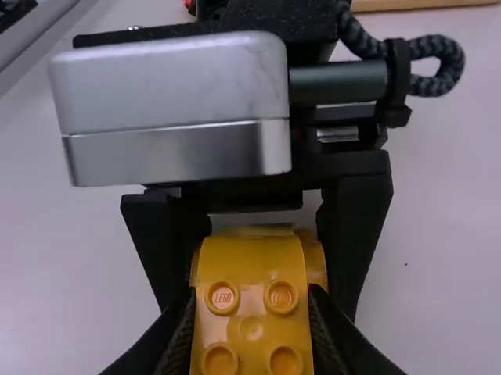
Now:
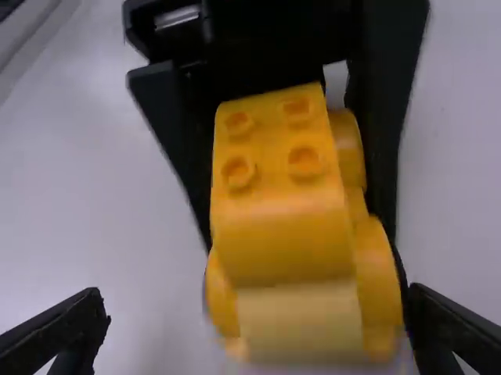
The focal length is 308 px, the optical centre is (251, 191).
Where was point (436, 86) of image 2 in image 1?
[396, 226]
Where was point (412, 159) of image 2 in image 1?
[370, 307]
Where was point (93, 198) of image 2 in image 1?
[36, 287]
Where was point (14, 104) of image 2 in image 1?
out of view
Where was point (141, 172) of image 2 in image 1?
[96, 264]
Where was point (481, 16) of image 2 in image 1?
[437, 159]
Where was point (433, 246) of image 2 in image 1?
out of view
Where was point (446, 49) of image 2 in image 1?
[407, 187]
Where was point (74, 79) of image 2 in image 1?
[36, 124]
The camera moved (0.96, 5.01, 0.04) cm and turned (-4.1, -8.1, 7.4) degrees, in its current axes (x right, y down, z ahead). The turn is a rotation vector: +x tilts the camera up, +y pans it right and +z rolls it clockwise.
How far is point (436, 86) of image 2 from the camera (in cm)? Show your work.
In image 1: (396, 226)
Lens distortion: small
Without the rotation = (396, 226) rotated by (4.1, 8.1, -7.4) degrees = (455, 182)
Disparity in y = 182 - 86 = 96 px
Pixels from centre = 182 - 191 = -9 px
Depth = (focal length * move down - pixels from centre * move ahead) / disparity = (308 * 5.01 - (-9) * 0.04) / 96 = (1543.08 - (-0.36)) / 96 = 1543.44 / 96 = 16.1 cm
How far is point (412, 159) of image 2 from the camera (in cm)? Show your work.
In image 1: (370, 307)
Lens distortion: small
Without the rotation = (370, 307) rotated by (4.1, 8.1, -7.4) degrees = (433, 270)
Disparity in y = 270 - 159 = 111 px
Pixels from centre = 270 - 191 = 79 px
Depth = (focal length * move down - pixels from centre * move ahead) / disparity = (308 * 5.01 - 79 * 0.04) / 111 = (1543.08 - 3.16) / 111 = 1539.92 / 111 = 13.9 cm
